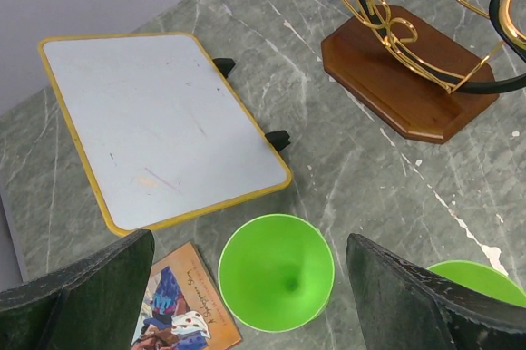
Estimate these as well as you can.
Q: If the gold scroll curl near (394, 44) is the target, is a rightward correction in the camera view the wrong move?
A: no
Q: If you swept your gaze across the photo from one side edge to the other, which edge, right or left, should you start from to reach the gold scroll curl as early as possible?
A: right
Q: Compared with the right side of the image, does the left side show more or less of the whiteboard near (173, 150)?
A: more
